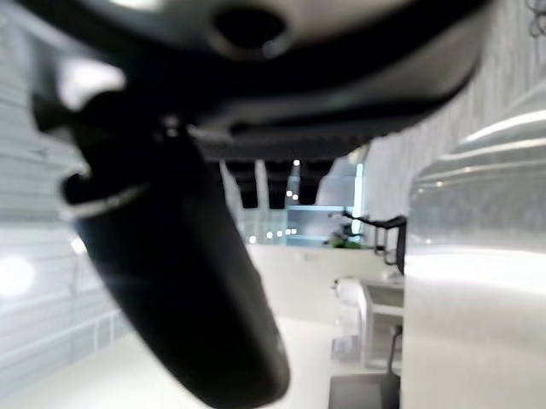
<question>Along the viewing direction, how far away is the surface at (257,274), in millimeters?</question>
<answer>~73 mm</answer>
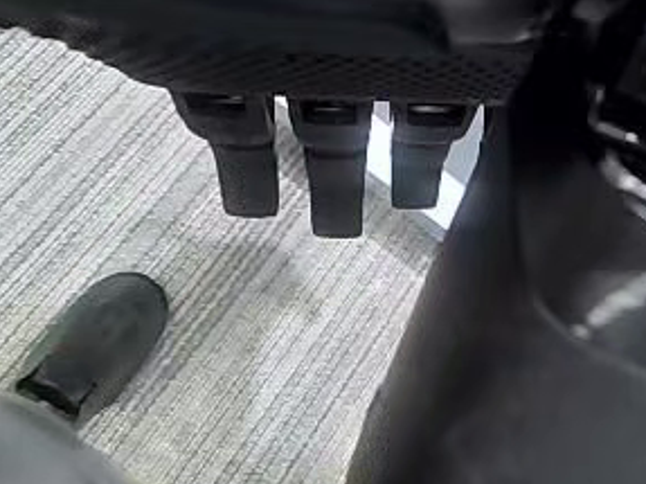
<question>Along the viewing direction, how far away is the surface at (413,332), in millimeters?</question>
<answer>~82 mm</answer>
